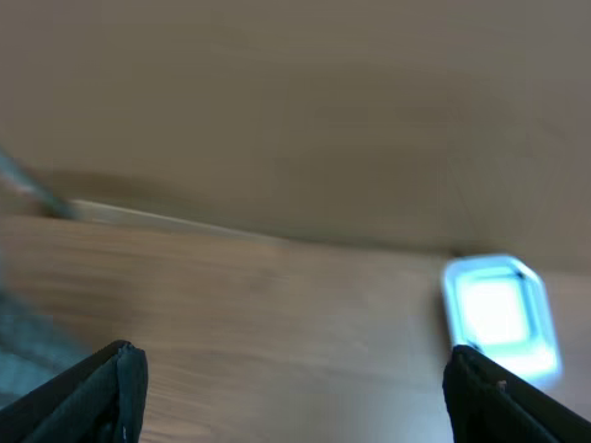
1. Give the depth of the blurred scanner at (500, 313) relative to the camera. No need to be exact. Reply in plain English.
Seen from the camera, the blurred scanner at (500, 313) lies at a depth of 41 cm.
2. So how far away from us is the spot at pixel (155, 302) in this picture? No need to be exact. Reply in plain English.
From the lens, the spot at pixel (155, 302) is about 56 cm away.
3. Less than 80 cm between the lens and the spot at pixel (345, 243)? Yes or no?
Yes
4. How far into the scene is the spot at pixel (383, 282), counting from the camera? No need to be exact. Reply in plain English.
From the viewpoint of this photo, the spot at pixel (383, 282) is 53 cm away.
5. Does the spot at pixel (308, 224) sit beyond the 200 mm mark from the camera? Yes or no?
Yes
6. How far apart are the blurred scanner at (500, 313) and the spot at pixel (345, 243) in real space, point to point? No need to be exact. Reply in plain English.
Going straight from the blurred scanner at (500, 313) to the spot at pixel (345, 243) covers 22 cm.
